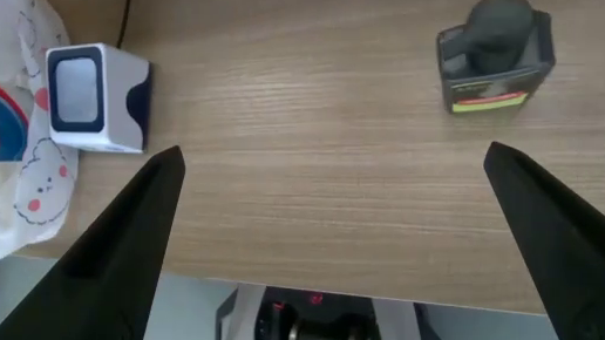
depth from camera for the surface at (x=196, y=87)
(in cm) 42.5
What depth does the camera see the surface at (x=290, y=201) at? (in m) 0.373
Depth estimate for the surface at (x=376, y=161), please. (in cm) 34.7
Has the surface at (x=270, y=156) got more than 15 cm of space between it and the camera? Yes.
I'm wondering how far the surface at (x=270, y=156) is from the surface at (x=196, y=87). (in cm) 12.3
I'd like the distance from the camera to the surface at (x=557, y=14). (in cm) 30.5
